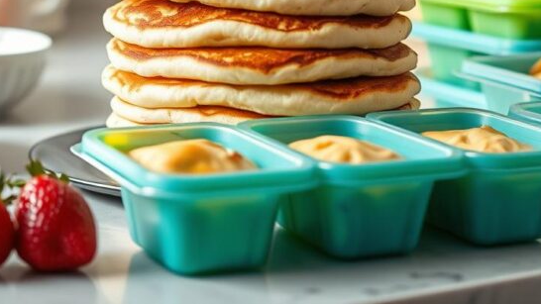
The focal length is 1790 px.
Prompt: Give me the depth of the golden brown pancake at (246, 26). In cm, please.
Response: 75.3

Prompt: How far apart are the teal plastic container at (201, 201) and the golden brown pancake at (246, 26) in real space, point to point, in cm?
Response: 10.8

Prompt: So how far away from us is the teal plastic container at (201, 201) in this picture, in cm?
Response: 66.9

Prompt: In the actual world, the spot at pixel (329, 51) is how far from the spot at pixel (358, 26), in cm?
Response: 1.7

Prompt: What is the depth value of the spot at pixel (465, 187), in cm?
Response: 71.4

Prompt: Find the depth of the spot at pixel (329, 51). In cm, please.
Response: 76.4

